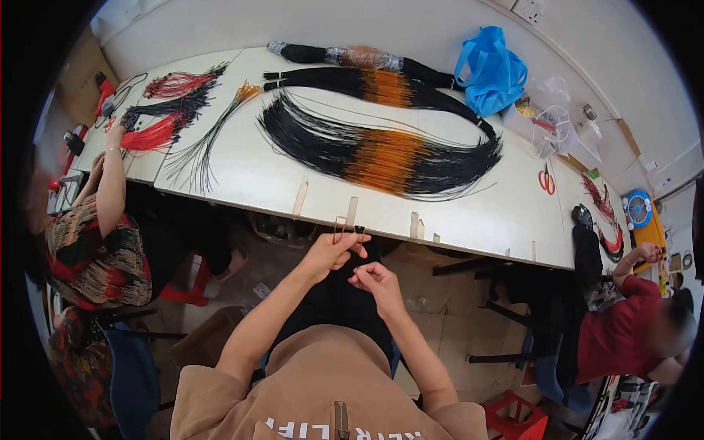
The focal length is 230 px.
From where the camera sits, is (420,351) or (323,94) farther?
(323,94)

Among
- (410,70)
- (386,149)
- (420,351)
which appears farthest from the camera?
(410,70)

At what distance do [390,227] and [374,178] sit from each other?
103 millimetres

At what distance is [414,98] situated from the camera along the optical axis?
0.53m

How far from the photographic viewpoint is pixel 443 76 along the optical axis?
565 millimetres

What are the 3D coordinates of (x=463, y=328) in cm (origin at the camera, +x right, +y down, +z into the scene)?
(56.2, 59.7, 115.1)

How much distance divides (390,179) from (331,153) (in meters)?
0.14

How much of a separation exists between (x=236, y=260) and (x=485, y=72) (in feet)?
4.35

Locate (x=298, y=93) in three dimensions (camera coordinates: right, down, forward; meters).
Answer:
(-0.184, -0.353, 0.496)

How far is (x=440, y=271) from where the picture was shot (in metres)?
1.22

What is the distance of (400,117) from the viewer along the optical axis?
518 millimetres

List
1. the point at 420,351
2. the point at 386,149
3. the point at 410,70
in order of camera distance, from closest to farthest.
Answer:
the point at 420,351, the point at 386,149, the point at 410,70

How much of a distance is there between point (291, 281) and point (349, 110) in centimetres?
41.7

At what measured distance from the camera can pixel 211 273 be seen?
0.94m

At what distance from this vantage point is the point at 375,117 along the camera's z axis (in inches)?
19.97

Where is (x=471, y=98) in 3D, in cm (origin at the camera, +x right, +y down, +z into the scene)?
(31.2, -39.4, 54.9)

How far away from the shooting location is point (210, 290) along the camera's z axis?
36.12 inches

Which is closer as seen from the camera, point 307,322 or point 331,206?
point 331,206

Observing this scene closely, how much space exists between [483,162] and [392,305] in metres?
0.43

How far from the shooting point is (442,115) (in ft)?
1.78

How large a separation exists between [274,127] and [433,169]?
38.1 centimetres

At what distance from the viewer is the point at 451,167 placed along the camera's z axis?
0.50 meters

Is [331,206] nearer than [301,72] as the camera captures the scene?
Yes
